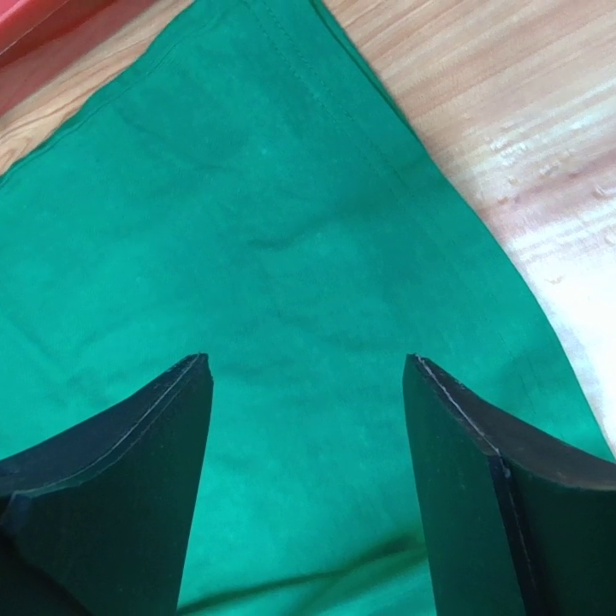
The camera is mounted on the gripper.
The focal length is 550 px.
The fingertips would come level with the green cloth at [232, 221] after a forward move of 10cm.
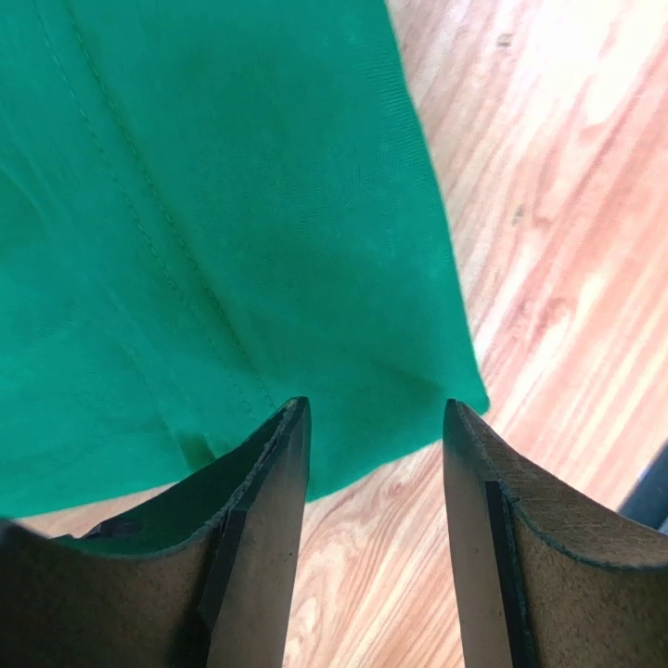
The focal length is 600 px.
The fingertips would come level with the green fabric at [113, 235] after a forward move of 3cm.
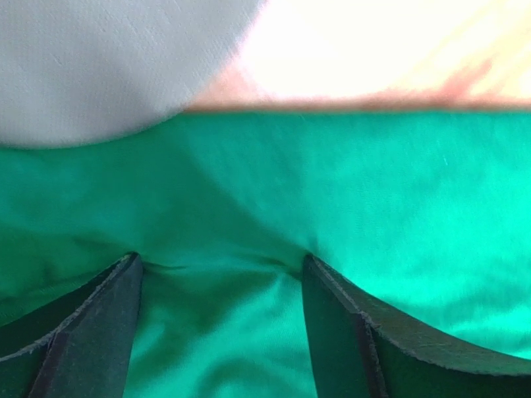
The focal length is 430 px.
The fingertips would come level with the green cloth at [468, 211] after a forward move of 4cm.
